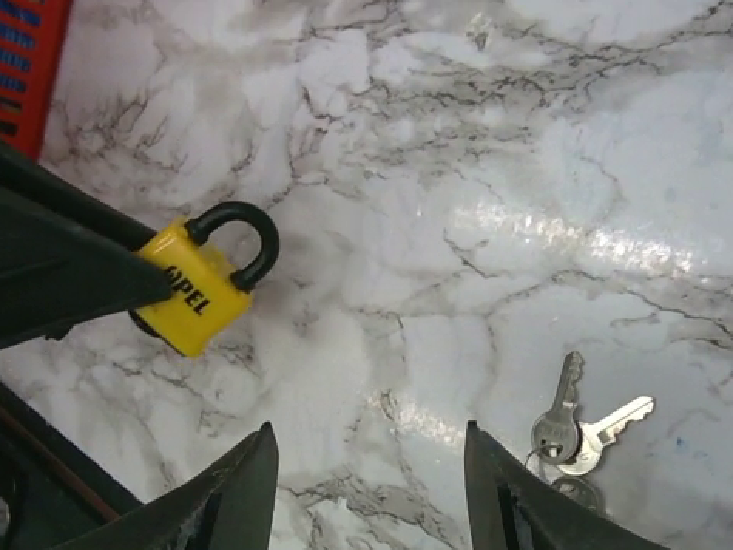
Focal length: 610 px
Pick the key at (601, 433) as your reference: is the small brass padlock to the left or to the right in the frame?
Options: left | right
left
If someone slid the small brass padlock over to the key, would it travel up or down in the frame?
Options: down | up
down
